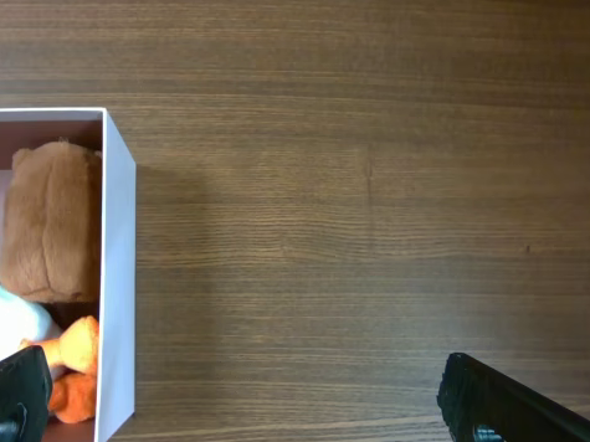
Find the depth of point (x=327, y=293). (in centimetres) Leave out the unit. 32.1
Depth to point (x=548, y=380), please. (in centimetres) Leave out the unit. 33.6
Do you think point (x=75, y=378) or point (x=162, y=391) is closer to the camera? point (x=75, y=378)
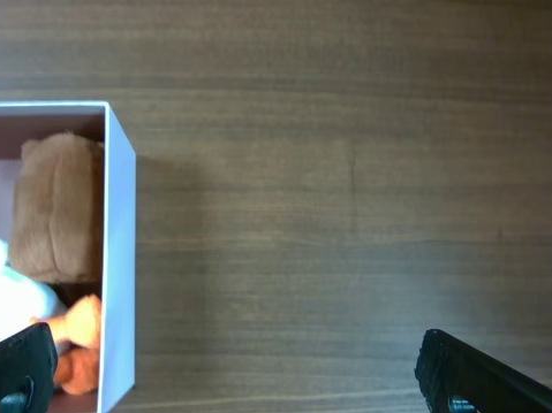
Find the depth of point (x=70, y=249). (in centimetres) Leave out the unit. 23.0
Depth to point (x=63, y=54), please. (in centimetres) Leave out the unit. 33.4
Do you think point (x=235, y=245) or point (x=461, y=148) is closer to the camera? point (x=235, y=245)
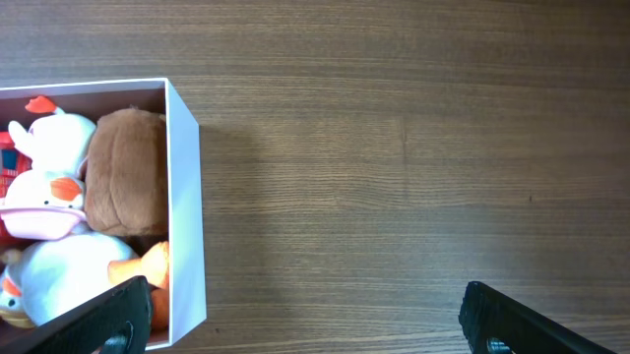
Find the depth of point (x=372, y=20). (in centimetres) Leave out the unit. 37.9
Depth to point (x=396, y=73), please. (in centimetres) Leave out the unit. 36.3
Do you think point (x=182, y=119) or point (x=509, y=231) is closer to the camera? point (x=182, y=119)
